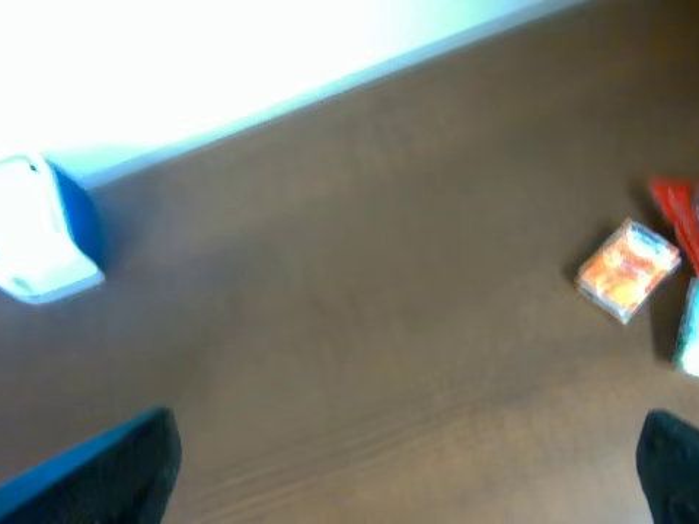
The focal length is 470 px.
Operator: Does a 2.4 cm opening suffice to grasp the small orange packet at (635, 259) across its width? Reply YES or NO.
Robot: NO.
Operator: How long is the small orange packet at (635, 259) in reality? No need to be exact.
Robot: 8 cm.
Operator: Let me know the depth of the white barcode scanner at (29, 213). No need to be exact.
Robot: 47 cm.
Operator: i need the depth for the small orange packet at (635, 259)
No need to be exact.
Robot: 42 cm.
